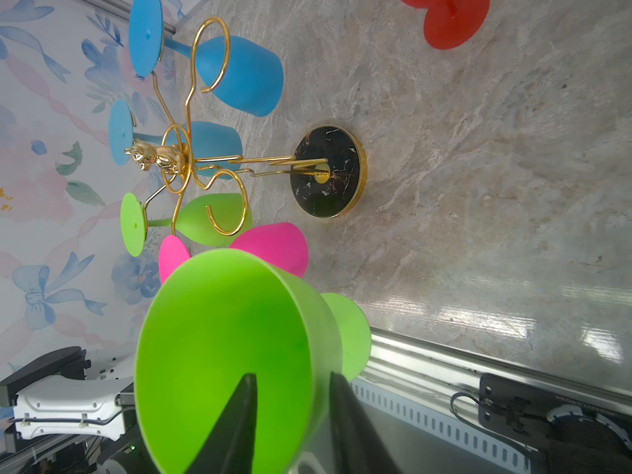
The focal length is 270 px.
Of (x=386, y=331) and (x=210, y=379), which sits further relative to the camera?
(x=386, y=331)

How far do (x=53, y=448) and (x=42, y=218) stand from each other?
51.1cm

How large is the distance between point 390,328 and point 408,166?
0.252 m

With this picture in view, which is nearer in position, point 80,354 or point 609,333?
point 609,333

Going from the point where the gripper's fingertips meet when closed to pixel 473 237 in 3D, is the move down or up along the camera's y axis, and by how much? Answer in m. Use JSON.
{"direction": "up", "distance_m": 0.050}

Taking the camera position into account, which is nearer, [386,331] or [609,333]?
[609,333]

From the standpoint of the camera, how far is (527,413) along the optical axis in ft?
1.191

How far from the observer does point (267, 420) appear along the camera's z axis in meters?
0.132

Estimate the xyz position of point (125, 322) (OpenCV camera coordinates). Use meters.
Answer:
(-0.543, 0.227, 0.711)

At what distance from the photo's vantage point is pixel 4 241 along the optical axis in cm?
51.1

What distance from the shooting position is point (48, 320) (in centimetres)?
57.3

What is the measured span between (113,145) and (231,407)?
38.6 centimetres

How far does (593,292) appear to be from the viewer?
32.3cm

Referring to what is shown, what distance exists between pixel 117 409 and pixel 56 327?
460 mm

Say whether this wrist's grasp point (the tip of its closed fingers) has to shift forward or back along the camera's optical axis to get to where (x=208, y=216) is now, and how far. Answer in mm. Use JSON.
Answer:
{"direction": "forward", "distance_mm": 290}

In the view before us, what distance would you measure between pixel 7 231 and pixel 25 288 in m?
0.121

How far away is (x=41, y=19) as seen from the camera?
56.0 cm

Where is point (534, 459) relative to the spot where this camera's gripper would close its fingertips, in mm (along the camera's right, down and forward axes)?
(209, 143, 169)

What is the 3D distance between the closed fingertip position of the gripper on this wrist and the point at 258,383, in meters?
0.066

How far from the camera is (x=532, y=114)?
0.336 metres

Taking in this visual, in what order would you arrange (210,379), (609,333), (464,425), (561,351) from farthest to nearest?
1. (464,425)
2. (561,351)
3. (609,333)
4. (210,379)

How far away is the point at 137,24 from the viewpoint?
0.266 meters

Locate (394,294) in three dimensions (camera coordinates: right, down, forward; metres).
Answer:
(0.128, 0.089, 0.454)

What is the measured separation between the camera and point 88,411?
1.037ft

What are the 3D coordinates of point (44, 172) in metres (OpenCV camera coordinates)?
(-0.627, -0.140, 0.563)

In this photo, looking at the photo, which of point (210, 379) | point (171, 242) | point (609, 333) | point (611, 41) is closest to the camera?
point (210, 379)

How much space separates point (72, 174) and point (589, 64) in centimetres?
93.9
